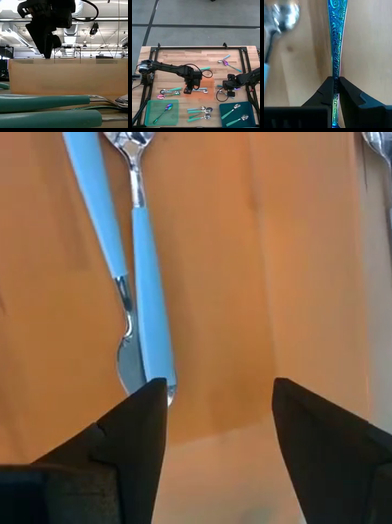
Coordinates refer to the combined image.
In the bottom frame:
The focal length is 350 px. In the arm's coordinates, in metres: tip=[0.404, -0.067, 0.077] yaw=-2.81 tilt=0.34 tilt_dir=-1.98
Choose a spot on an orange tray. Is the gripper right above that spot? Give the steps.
Orange tray: at (274, 262)
Spot straight below the gripper: (174, 354)
Error right in the image ≈ 0.059 m
Error up in the image ≈ 0.049 m
Image right, in the arm's axes = (cos(yaw), sin(yaw)) = (cos(-2.81), sin(-2.81)) = (-0.946, -0.326)
Image up, in the arm's axes = (-sin(yaw), cos(yaw)) = (0.326, -0.946)
Move = error right · image right + error up · image up = 0.059 · (-0.946, -0.326) + 0.049 · (0.326, -0.946) = (-0.040, -0.066) m
Goal = tip + move = (0.404, -0.067) + (-0.040, -0.066) = (0.364, -0.133) m
Length of the move = √((-0.040)² + (-0.066)²) = 0.077 m
Lined up (within 0.02 m)? 0.077 ≥ 0.02, so no
